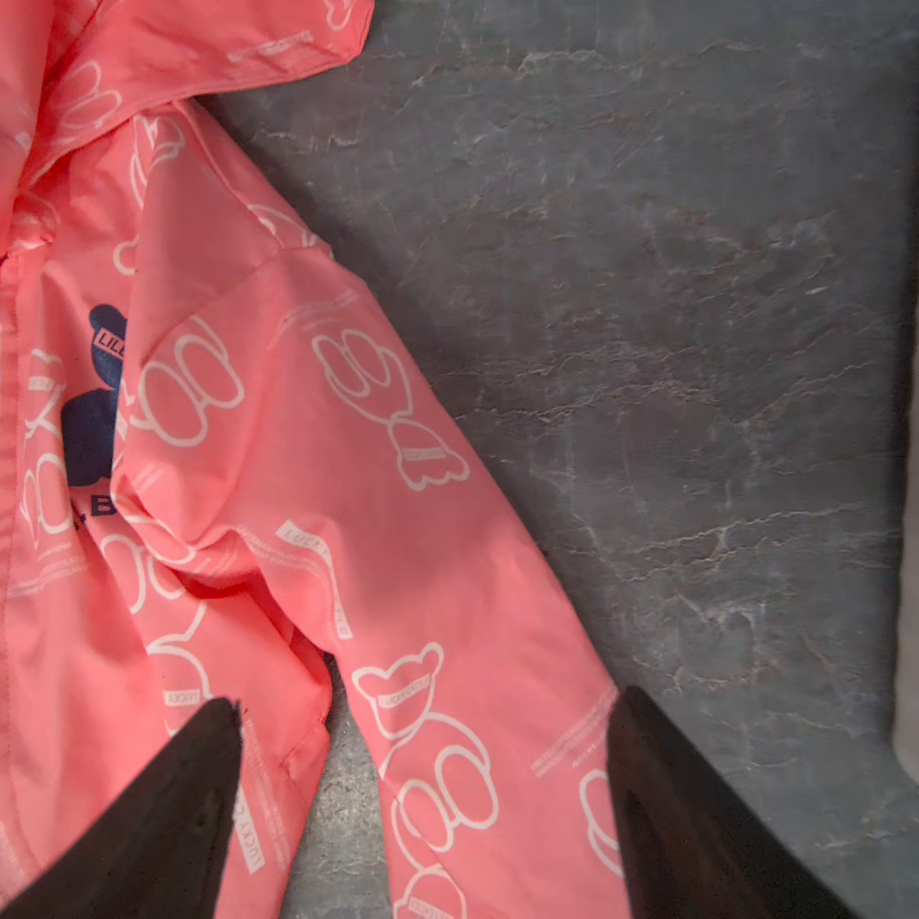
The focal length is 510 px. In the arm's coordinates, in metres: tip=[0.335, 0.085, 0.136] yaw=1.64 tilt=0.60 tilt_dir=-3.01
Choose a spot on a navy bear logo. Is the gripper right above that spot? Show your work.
Navy bear logo: at (97, 414)
Where the gripper would land: (433, 616)
Gap right in the picture: about -0.129 m
Gap up in the picture: about 0.075 m
Picture right, in the arm's axes = (cos(yaw), sin(yaw)) = (cos(1.64), sin(1.64)) = (-0.069, 0.998)
Picture up, in the arm's axes = (-sin(yaw), cos(yaw)) = (-0.998, -0.069)
Move = gap right * picture right + gap up * picture up = -0.129 * (-0.069, 0.998) + 0.075 * (-0.998, -0.069) = (-0.066, -0.134) m
Goal = tip + move = (0.335, 0.085) + (-0.066, -0.134) = (0.269, -0.049) m
Length of the move = sqrt((-0.066)^2 + (-0.134)^2) = 0.149 m
Lined up (within 0.02 m)? 0.149 >= 0.02, so no
